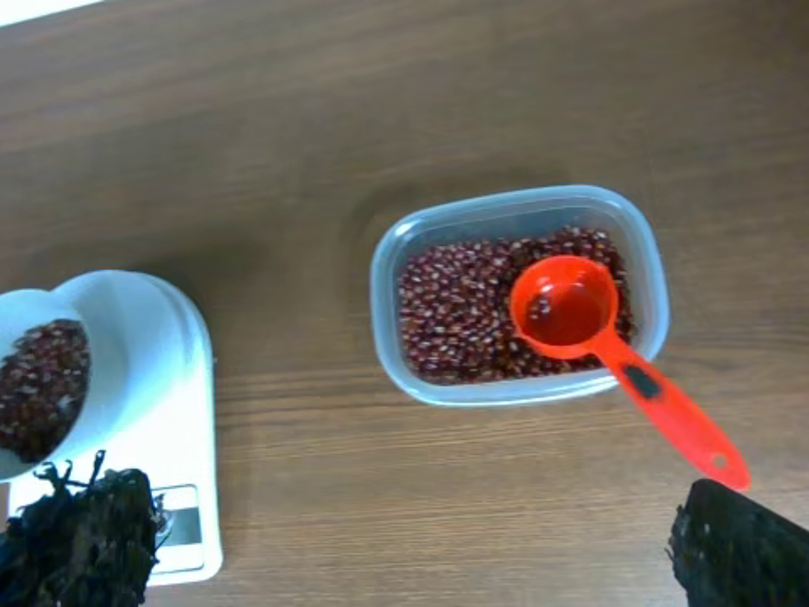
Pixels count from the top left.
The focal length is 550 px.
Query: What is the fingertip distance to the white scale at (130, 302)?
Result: about 36.5 centimetres
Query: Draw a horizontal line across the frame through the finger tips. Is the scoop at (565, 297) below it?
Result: no
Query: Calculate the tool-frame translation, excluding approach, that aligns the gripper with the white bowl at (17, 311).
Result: left: 27.9 centimetres / down: 8.8 centimetres
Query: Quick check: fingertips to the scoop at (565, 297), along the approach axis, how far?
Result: about 23.0 centimetres
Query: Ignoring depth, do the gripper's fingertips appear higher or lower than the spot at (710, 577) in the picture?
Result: higher
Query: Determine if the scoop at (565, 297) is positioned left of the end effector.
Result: no
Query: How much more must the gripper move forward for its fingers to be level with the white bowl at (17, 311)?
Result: about 26.1 centimetres
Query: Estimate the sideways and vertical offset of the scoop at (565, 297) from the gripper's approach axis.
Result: right: 8.4 centimetres / down: 6.3 centimetres
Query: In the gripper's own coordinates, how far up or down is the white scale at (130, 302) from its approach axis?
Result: down: 9.2 centimetres
